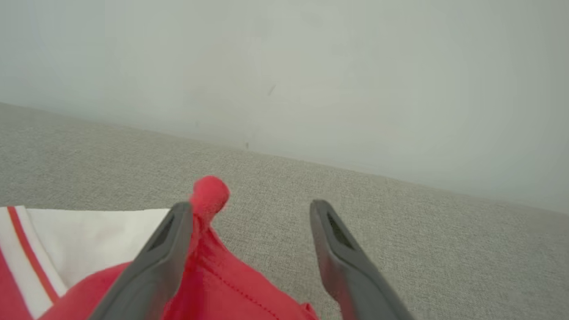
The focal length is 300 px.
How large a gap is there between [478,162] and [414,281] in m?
0.342

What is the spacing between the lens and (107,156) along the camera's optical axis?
0.989 ft

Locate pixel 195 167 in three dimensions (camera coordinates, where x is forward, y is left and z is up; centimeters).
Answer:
(29.4, 8.8, -0.7)

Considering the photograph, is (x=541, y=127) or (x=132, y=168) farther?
(x=541, y=127)

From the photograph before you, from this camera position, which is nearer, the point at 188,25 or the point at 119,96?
the point at 188,25

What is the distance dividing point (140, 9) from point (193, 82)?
0.396 feet

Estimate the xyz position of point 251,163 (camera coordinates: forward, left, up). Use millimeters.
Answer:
(307, 34, -4)

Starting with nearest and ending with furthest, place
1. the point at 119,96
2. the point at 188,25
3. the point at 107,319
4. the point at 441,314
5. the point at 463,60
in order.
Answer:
the point at 107,319 → the point at 441,314 → the point at 463,60 → the point at 188,25 → the point at 119,96

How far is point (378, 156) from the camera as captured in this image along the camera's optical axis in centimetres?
48.1

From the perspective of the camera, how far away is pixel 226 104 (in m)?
0.490

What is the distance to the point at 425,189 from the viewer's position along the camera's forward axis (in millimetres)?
285

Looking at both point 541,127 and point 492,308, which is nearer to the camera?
point 492,308

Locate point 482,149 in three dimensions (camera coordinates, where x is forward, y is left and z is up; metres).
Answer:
(0.446, -0.280, 0.013)

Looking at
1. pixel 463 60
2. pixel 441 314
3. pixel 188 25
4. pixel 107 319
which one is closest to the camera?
pixel 107 319

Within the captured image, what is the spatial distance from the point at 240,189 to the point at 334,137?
0.253 meters

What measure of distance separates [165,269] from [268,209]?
0.534 ft

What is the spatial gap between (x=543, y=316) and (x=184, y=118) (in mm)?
502

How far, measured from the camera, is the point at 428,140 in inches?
17.91

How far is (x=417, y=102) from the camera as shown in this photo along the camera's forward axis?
17.10 inches

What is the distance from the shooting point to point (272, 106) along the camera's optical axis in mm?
477

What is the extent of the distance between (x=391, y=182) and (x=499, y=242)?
0.322 ft

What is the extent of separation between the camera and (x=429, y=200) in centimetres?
26.7

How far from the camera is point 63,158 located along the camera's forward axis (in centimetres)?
29.3
